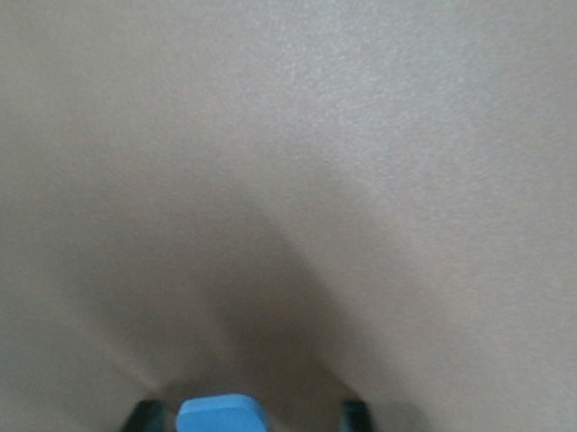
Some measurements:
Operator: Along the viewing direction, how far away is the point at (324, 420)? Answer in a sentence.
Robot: It's 6.0 inches away.
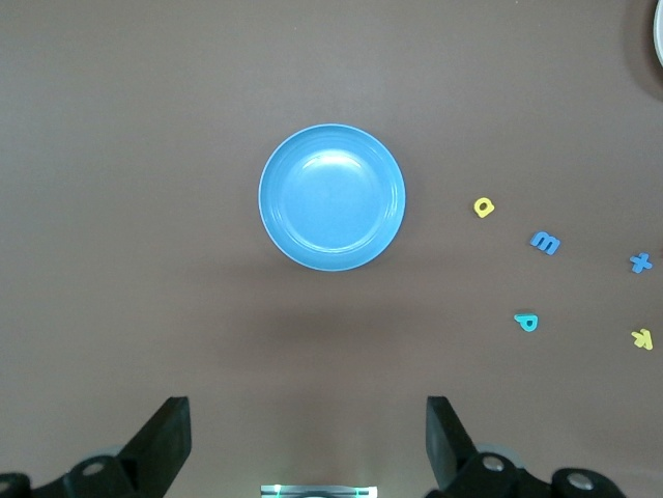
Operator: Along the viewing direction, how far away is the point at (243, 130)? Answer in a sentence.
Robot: It's 21.5 inches away.
